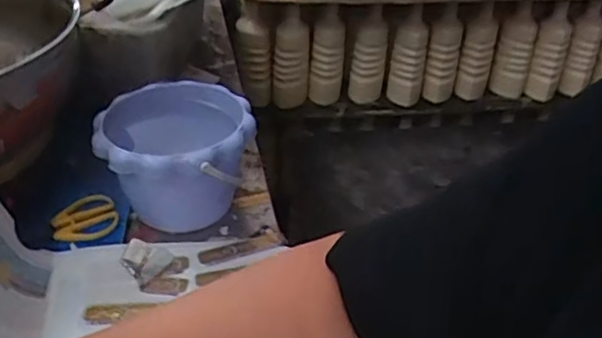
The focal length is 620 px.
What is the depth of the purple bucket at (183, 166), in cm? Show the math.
Edges: (91, 139), (253, 139)
True size ≈ 17.2 cm
Size in the image = 253 - 91 = 162 px
Depth = focal length * true size / size in the image = 620 * 17.2 / 162 = 65.8 cm
